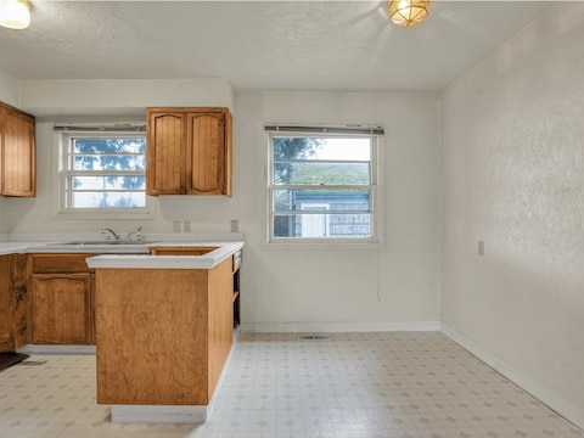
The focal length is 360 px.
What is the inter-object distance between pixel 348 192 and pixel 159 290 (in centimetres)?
242

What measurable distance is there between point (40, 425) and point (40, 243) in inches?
68.9

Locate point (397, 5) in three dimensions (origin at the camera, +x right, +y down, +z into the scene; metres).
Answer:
(0.62, -1.27, 2.14)

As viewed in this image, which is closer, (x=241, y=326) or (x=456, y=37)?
(x=456, y=37)

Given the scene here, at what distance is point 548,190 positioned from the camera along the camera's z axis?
90.2 inches

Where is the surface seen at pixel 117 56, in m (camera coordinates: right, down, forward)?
(-1.43, -1.33, 2.93)

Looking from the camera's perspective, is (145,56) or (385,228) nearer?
(145,56)

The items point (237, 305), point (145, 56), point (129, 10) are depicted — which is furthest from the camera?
point (237, 305)

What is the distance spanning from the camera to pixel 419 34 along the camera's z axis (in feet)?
8.56

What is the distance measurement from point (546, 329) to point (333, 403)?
4.69ft

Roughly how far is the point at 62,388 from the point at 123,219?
1731 millimetres

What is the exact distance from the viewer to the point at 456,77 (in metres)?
3.41

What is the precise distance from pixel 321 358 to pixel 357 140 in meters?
2.25

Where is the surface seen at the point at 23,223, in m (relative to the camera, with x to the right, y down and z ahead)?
(-2.75, 0.04, 3.67)

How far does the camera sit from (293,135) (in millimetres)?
3799

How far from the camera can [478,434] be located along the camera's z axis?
195cm

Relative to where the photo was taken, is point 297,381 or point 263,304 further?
point 263,304

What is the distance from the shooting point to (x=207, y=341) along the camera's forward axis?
202cm

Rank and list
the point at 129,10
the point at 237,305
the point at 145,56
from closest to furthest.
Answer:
1. the point at 129,10
2. the point at 145,56
3. the point at 237,305

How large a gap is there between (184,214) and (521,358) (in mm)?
3151

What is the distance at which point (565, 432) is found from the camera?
1.99 meters

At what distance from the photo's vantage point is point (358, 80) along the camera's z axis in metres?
3.46

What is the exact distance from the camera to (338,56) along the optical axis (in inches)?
115
